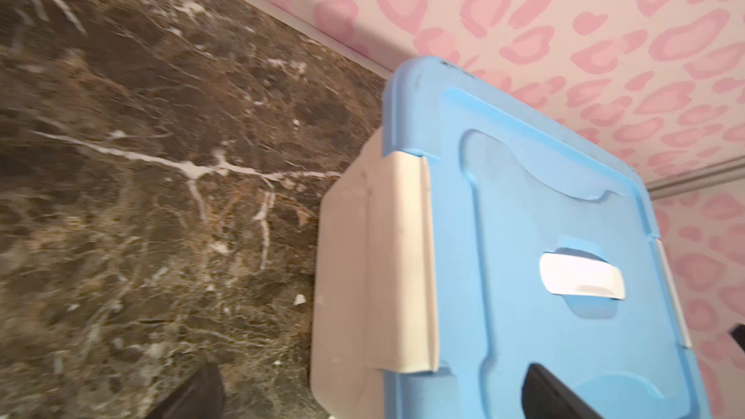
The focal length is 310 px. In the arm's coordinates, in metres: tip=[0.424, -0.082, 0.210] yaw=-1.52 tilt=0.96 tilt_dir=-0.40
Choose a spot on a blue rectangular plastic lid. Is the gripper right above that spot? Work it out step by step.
Blue rectangular plastic lid: at (530, 193)
Going straight down, the gripper lands at: (235, 350)
Offset right in the image ≈ 0.145 m
Offset up in the image ≈ 0.096 m
Image right, in the arm's axes = (cos(yaw), sin(yaw)) = (cos(-1.52), sin(-1.52)) = (0.051, -0.999)
Image up, in the arm's axes = (-sin(yaw), cos(yaw)) = (0.999, 0.051)
Move = offset right * image right + offset up * image up = 0.145 * (0.051, -0.999) + 0.096 * (0.999, 0.051) = (0.103, -0.140) m
Target = tip + move = (0.424, -0.082) + (0.103, -0.140) = (0.527, -0.222) m
Length of the move = sqrt(0.103^2 + (-0.140)^2) = 0.174 m
Lined up (within 0.02 m)? 0.174 >= 0.02, so no
